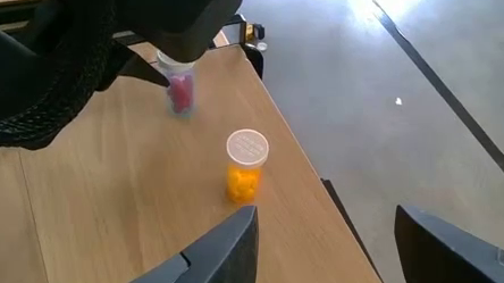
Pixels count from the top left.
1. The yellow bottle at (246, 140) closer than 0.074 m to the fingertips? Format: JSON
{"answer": false}
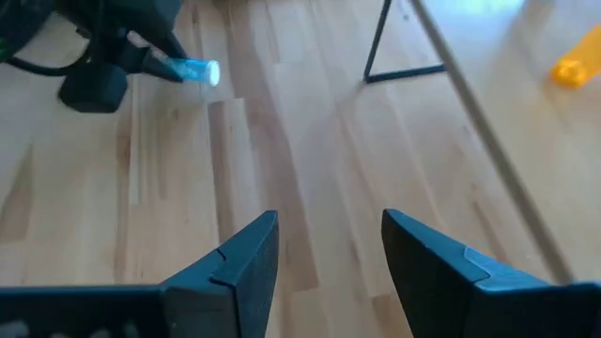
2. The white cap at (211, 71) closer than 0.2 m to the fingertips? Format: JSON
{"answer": false}
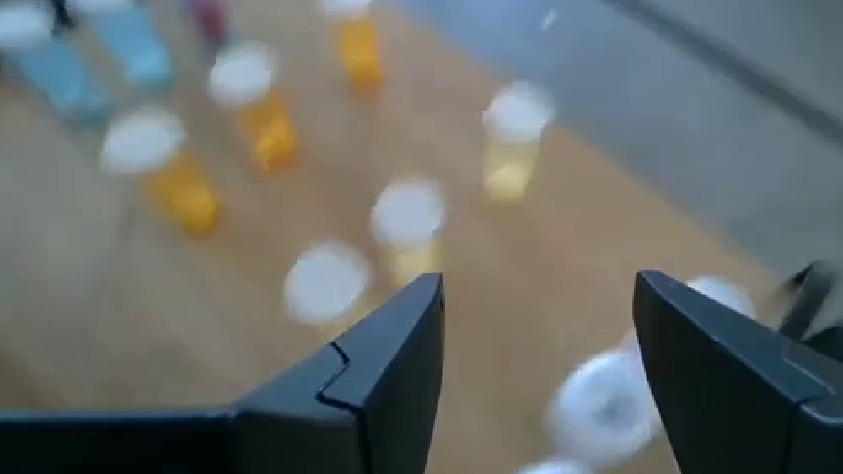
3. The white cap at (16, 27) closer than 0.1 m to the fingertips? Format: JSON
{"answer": false}
